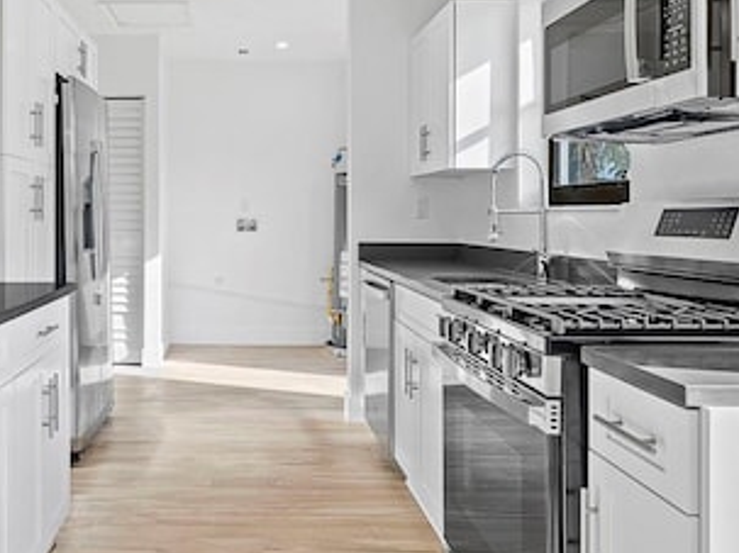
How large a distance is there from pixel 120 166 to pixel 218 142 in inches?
49.6

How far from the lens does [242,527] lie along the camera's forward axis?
3319mm

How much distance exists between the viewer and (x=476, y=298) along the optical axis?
2.42 metres

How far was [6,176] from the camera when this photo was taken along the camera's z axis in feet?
10.3

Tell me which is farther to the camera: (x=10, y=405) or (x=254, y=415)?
(x=254, y=415)

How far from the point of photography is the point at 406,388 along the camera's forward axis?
12.1ft

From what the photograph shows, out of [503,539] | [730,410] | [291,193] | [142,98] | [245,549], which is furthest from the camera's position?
[291,193]

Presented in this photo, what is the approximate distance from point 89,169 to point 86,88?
0.42 metres

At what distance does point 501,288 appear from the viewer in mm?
2755

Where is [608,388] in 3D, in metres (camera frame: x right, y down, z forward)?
(0.41, 0.19, 1.64)

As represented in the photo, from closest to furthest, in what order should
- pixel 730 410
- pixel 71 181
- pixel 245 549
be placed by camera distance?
pixel 730 410
pixel 245 549
pixel 71 181

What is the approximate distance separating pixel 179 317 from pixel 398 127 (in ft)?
11.1

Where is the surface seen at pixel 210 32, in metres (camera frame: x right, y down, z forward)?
(-1.18, -1.82, 6.30)

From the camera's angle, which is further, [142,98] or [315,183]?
[315,183]

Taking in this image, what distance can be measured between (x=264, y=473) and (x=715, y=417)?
9.57ft

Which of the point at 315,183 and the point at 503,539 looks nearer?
the point at 503,539

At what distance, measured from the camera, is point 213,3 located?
5479mm

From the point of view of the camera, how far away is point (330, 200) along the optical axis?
7701 millimetres

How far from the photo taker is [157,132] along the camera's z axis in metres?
6.35

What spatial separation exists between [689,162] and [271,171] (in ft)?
17.5

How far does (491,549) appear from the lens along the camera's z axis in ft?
7.16

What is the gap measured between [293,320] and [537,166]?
4360 millimetres

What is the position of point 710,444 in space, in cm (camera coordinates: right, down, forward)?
(47, 23, 133)
